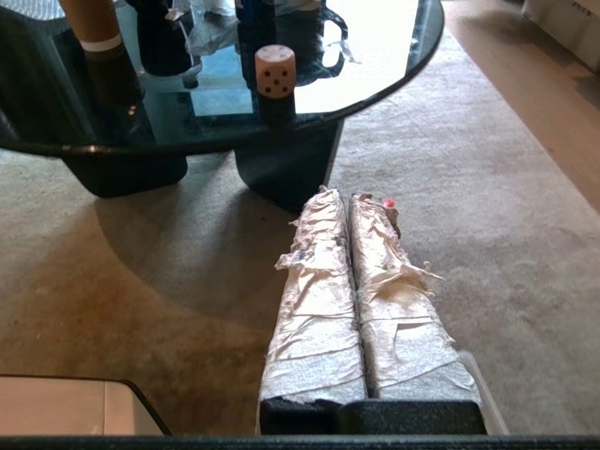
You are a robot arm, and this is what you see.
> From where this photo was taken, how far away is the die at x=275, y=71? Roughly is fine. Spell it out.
Fifty centimetres
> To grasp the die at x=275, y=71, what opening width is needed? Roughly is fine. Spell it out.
Five centimetres
